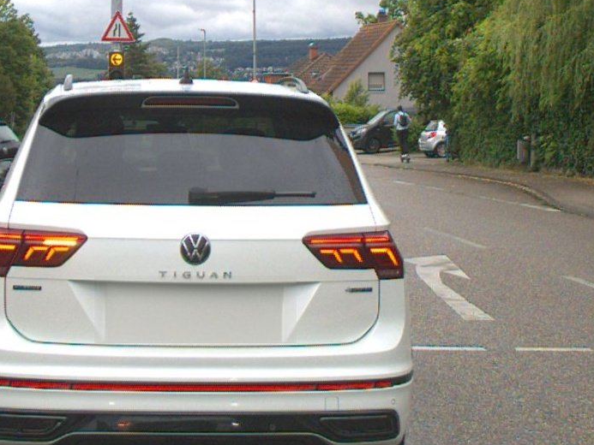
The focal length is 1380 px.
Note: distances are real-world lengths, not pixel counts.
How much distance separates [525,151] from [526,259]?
2503 centimetres

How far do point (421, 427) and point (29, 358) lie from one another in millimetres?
1428

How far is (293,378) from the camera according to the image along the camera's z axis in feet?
16.2

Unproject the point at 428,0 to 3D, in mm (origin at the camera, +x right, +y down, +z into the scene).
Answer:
(4458, -7260, 47440)

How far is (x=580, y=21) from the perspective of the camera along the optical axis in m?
31.8

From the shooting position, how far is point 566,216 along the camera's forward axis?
2254 cm

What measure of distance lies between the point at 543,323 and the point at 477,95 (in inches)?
1234

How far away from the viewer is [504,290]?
12.6m

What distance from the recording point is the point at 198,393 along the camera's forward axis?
4929 mm

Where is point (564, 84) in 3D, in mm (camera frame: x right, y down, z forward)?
(6811, -3388, 35978)

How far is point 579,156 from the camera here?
3661cm

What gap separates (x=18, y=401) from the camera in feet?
15.9

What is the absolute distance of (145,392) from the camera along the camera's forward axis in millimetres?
4894

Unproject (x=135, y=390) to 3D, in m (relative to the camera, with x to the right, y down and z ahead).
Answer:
(-0.56, 0.55, 4.80)

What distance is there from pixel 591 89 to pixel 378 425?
30765mm

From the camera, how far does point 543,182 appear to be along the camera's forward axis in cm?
3327

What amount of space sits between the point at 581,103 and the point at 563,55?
3.82 meters

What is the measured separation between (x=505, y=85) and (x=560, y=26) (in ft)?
25.2
